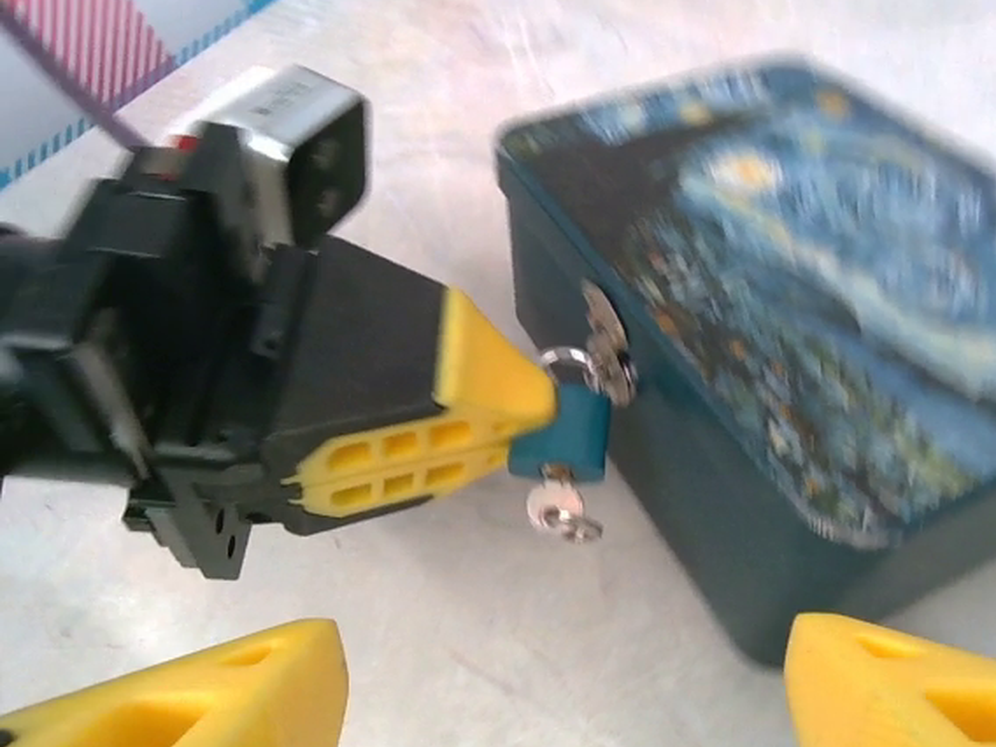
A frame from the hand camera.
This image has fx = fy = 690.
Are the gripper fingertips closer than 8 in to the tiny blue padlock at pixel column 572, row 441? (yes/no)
Yes.
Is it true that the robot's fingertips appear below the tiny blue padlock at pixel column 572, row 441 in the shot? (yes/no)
Yes.
